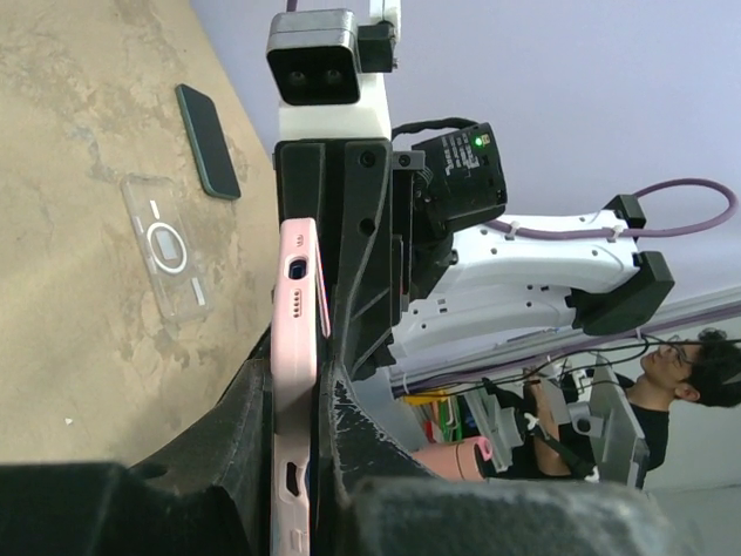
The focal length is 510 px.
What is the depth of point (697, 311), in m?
0.742
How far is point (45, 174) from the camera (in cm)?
40.7
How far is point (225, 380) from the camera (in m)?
0.535
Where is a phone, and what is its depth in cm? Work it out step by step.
Position in the image: (203, 124)
Edges: (191, 88), (224, 198)
Apparent size = sqrt((224 - 191)**2 + (198 - 88)**2) = 115 px
Real size ~ 14.8 cm
Distance = focal length * real size / apparent size = 510 * 14.8 / 115 = 65.6 cm
